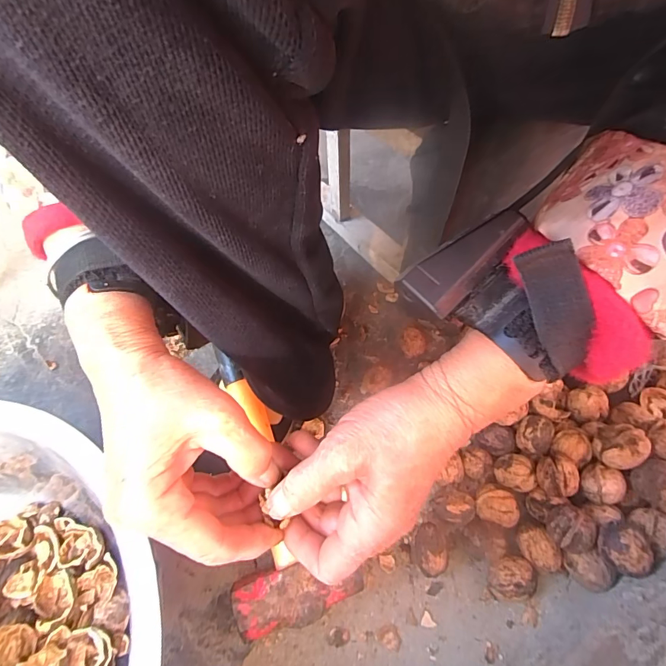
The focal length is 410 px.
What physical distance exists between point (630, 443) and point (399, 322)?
233 millimetres

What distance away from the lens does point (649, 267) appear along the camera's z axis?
0.540ft

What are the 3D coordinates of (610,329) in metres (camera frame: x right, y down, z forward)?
(0.113, -0.002, 0.167)

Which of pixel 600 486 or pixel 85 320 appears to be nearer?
pixel 85 320

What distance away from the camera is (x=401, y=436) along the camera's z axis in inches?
7.35

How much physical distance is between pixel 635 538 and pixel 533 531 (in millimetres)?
64

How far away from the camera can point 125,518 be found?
0.575ft

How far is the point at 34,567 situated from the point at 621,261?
0.43 m

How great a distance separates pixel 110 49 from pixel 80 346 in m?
0.16

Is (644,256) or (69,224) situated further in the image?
(69,224)

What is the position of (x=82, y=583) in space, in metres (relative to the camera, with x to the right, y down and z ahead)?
(-0.178, 0.178, 0.291)

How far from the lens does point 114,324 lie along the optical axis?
0.671ft

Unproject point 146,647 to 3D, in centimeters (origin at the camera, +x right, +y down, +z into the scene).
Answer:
(-9.7, 16.4, 21.3)

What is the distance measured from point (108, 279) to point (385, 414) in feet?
0.52

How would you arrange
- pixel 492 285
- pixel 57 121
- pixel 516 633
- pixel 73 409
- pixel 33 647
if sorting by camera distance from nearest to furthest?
pixel 57 121 → pixel 492 285 → pixel 33 647 → pixel 516 633 → pixel 73 409

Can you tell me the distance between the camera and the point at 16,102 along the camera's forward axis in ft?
0.39

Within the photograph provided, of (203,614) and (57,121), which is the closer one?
(57,121)

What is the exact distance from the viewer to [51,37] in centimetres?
10.1

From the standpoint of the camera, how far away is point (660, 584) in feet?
0.86

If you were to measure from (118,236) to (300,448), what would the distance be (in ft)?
0.49

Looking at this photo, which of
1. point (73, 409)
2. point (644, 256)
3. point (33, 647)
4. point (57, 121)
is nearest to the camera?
point (57, 121)

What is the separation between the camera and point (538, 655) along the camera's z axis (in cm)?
27.9

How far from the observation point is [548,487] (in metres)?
0.31
